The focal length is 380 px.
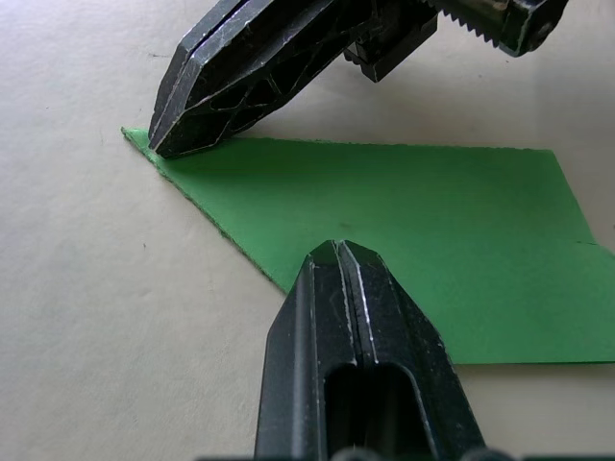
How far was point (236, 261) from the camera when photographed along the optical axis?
0.100 metres

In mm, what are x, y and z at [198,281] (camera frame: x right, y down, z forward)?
(-28, 13, 96)

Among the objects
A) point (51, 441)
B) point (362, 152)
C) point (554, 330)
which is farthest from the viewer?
point (362, 152)

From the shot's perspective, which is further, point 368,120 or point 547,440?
point 368,120

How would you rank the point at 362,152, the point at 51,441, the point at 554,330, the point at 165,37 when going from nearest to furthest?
the point at 51,441
the point at 554,330
the point at 362,152
the point at 165,37

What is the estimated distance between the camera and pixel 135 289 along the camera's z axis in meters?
0.093

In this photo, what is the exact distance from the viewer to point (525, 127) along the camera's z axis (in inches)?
5.66

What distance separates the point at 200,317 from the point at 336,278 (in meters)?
0.037

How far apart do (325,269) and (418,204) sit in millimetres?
50

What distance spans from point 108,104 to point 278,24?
65mm

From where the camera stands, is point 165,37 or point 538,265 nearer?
point 538,265

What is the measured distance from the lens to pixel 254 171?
0.115 m

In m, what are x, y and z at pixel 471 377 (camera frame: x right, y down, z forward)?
(0.040, 0.036, 0.092)

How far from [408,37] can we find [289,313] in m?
0.099

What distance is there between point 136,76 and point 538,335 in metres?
0.150

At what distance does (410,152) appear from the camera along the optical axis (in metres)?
0.127

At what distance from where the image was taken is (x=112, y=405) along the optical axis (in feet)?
0.262

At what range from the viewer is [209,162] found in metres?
0.114

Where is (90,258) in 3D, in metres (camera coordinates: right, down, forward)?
(-0.056, 0.007, 0.096)

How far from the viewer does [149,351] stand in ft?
0.284

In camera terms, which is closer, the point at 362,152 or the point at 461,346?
the point at 461,346

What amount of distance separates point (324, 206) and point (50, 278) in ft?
0.241

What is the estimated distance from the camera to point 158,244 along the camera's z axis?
0.100 meters
